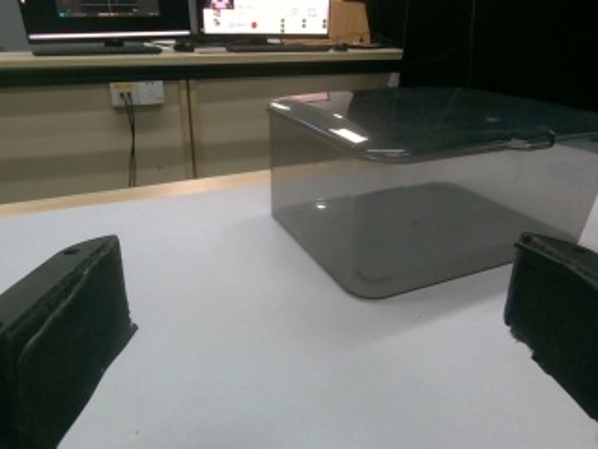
From the camera, how far is the spot at pixel (449, 328)?
About 25.0cm.

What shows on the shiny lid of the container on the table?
Bright light reflections

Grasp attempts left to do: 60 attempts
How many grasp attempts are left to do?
There are 60 grasp attempts left to do.

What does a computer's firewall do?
Blocks unwanted network traffic

In this photo, does the box located at (430, 188) lie less than 30cm from the point the shot was taken from? (Y/N)
Y.

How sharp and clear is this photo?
The photo is a little soft and grainy, but the main things are still easy to make out.

What is the direct line distance between the spot at pixel (423, 146) and the box located at (430, 188)?
About 2.7cm.

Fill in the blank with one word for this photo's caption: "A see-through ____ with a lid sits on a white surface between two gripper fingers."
Container

